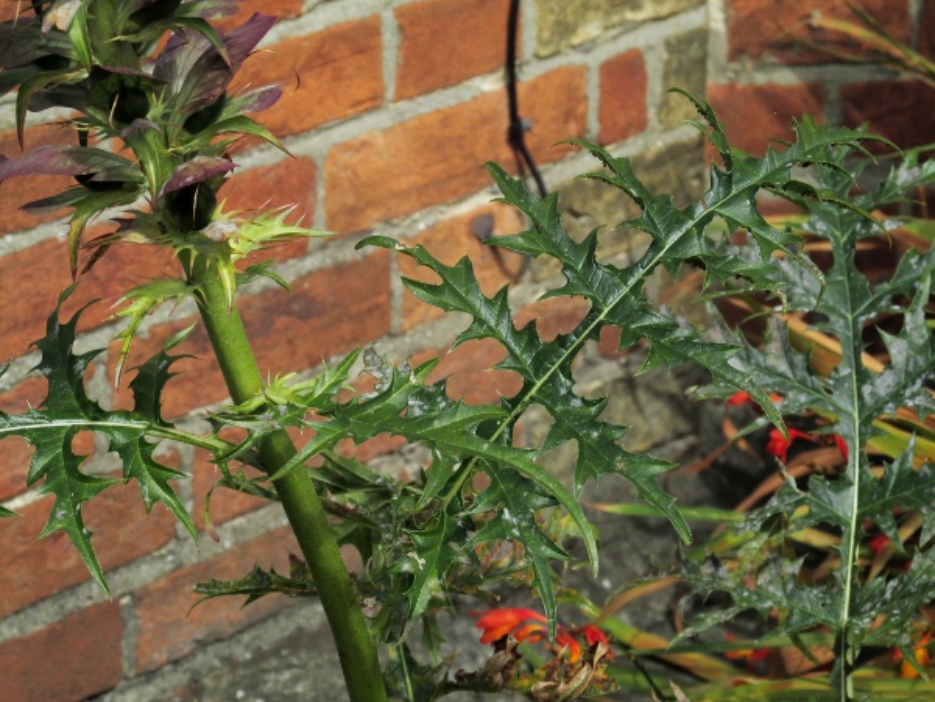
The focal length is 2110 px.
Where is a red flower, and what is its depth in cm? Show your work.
Position in the image: (536, 631)
Edges: (477, 620), (610, 645)
Size in the image = sqrt((610 - 477)^2 + (645 - 620)^2) = 135 px
True size: about 8.4 cm
Distance = focal length * true size / size in the image = 2110 * 8.4 / 135 = 131.3 cm
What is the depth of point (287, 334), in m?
1.54
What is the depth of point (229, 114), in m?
0.90
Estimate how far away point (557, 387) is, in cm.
100.5
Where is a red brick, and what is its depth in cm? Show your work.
Position in the image: (281, 329)
Edges: (119, 398), (387, 286)
Size in the image = sqrt((387 - 119)^2 + (398 - 286)^2) = 290 px
True size: about 21.4 cm
Distance = focal length * true size / size in the image = 2110 * 21.4 / 290 = 155.7 cm
